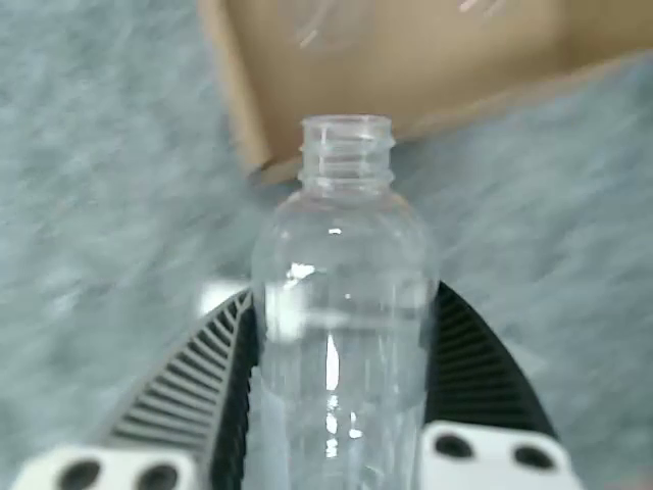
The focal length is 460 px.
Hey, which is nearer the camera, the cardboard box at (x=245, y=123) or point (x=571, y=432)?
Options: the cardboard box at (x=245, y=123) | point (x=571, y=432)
the cardboard box at (x=245, y=123)
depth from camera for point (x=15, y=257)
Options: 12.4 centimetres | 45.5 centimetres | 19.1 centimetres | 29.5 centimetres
19.1 centimetres
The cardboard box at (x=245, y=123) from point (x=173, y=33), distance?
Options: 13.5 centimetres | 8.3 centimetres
8.3 centimetres
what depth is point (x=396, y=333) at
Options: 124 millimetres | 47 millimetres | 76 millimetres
124 millimetres
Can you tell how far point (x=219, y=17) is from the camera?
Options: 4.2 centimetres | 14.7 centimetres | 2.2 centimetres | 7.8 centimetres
14.7 centimetres
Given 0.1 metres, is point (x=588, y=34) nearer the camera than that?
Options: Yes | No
No
